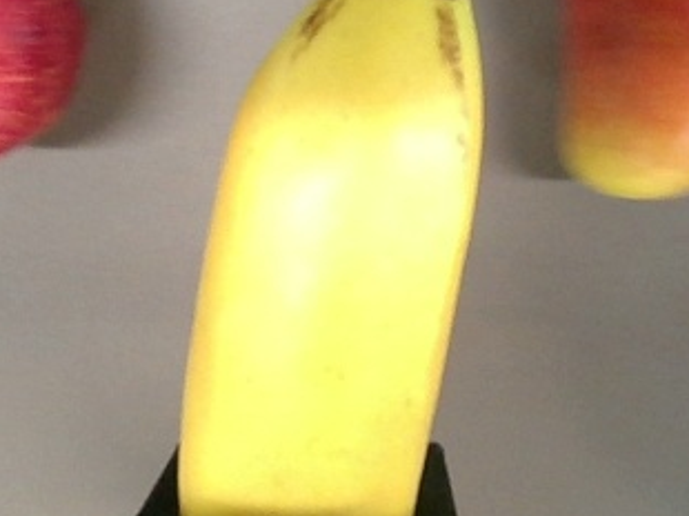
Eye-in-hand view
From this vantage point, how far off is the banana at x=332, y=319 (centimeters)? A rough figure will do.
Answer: Approximately 11 cm
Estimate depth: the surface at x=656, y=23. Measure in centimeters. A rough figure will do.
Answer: Approximately 20 cm
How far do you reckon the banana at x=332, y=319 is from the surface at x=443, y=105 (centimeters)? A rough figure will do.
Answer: Approximately 3 cm
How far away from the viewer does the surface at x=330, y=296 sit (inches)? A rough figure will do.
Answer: Approximately 4 in
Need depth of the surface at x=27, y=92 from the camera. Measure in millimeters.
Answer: Approximately 217 mm
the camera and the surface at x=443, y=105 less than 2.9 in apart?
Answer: Nope
